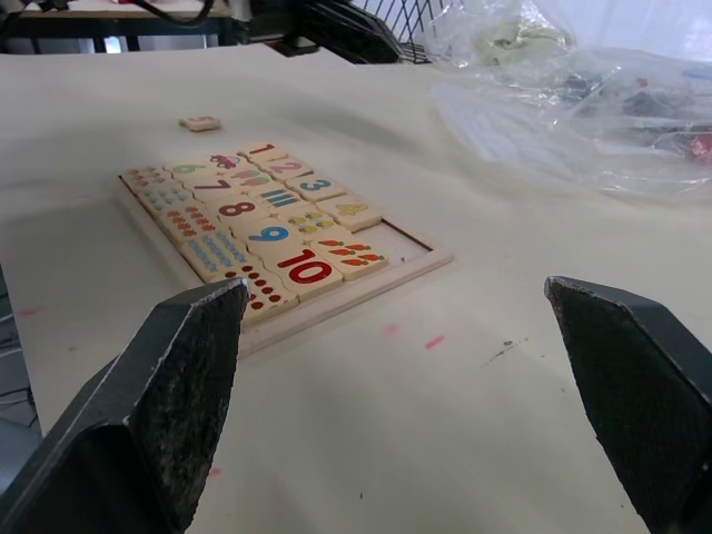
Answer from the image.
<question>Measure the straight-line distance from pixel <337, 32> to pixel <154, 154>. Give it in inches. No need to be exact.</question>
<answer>7</answer>
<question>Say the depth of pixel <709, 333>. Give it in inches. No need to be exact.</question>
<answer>8</answer>
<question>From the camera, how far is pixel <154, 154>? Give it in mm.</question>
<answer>339</answer>
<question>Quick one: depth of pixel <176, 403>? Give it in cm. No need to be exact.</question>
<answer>7</answer>
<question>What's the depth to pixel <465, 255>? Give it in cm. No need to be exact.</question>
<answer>24</answer>
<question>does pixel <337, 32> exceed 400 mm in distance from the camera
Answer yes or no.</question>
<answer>No.</answer>
